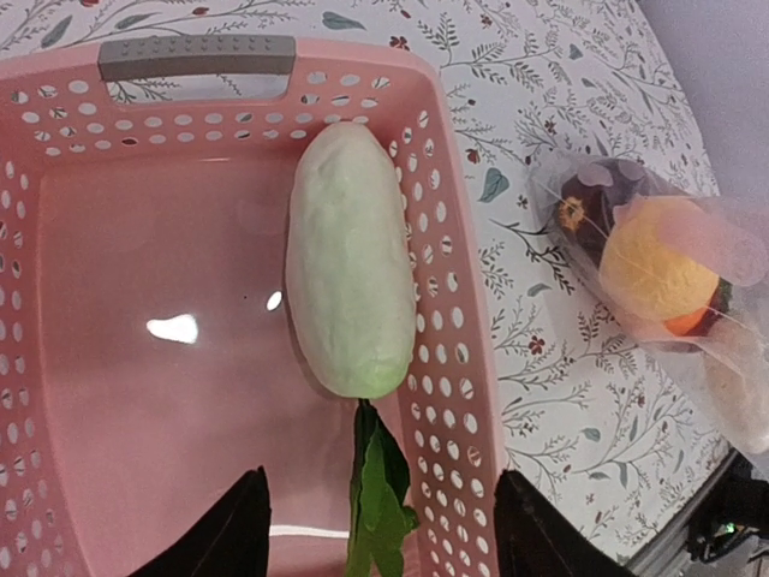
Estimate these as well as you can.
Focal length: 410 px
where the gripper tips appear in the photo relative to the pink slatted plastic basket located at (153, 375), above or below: below
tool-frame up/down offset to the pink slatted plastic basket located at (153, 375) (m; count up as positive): -0.030
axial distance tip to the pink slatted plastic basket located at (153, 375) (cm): 7.8
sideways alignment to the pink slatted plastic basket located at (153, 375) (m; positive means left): 0.113
